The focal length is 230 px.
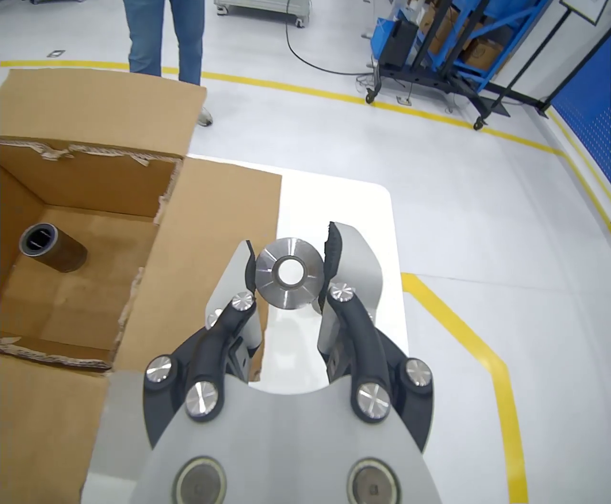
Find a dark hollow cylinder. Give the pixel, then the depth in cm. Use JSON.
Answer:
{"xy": [51, 248], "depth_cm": 28.7}

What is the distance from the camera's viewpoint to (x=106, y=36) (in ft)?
5.703

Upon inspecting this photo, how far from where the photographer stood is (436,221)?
1.300 m

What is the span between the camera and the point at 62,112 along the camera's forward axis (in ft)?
0.866

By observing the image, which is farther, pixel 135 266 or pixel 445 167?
pixel 445 167

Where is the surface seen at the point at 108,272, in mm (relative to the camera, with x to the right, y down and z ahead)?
(-295, 46, 346)

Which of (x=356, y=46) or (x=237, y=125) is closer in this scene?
(x=237, y=125)

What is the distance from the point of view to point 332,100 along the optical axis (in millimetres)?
1719

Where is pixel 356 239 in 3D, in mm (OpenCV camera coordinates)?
(27, -2, 103)

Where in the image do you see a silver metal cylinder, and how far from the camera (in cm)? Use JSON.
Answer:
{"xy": [289, 273], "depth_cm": 11.7}

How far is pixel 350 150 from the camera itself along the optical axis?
1487 mm

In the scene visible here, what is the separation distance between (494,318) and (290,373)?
4.023 ft

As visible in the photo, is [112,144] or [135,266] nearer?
[112,144]

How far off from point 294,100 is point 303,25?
1.338 meters

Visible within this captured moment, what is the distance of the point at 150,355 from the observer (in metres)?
0.183

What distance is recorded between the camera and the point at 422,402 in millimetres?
61

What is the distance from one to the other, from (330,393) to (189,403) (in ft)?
0.118

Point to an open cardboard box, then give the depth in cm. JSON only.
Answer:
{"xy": [215, 230], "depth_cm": 23.6}

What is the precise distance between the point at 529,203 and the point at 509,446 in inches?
61.70

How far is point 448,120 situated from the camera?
72.58 inches
